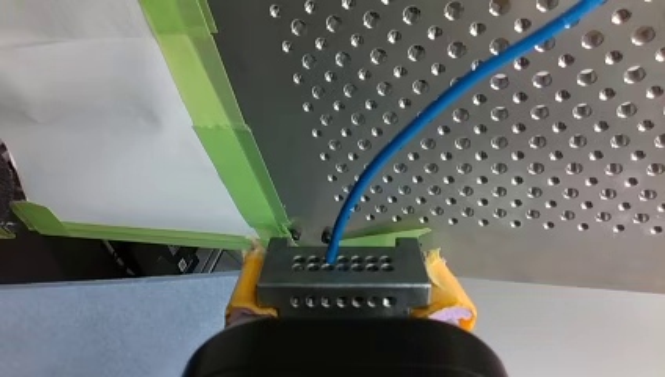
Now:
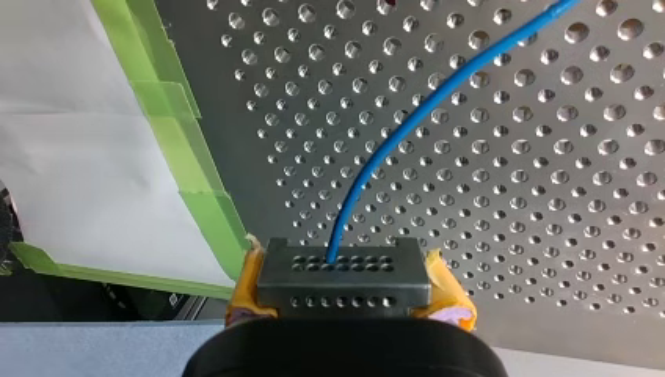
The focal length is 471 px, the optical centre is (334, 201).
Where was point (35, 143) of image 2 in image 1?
[32, 83]
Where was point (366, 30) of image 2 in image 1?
out of view
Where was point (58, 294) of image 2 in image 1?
[64, 262]
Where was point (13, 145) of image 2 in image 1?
[8, 88]
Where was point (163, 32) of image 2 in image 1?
out of view
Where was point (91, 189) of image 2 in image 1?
[96, 132]
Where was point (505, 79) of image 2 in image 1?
out of view
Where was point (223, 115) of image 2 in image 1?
[243, 28]
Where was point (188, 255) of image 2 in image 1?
[204, 202]
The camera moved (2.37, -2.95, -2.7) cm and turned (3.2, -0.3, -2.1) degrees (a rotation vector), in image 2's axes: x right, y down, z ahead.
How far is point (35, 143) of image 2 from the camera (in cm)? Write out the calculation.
Same point in image 1: (32, 83)
Lens distortion: small
With the camera's turn undone = (32, 83) rotated by (-3.2, 0.3, 2.1) degrees = (43, 100)
Shift in y = 100 - 143 = -43 px
Pixels from centre = 100 - 201 = -101 px
Depth = (focal length · move down - pixels from centre · move ahead) / shift = (471 · (-2.95) - (-101) · (-2.7)) / (-43) = (-1389.45 - 272.7) / (-43) = -1662.15 / (-43) = 38.7 cm
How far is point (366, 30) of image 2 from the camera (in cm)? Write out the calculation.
Same point in image 1: out of view, so can't triangulate
Depth by eye ≈ 23.1 cm
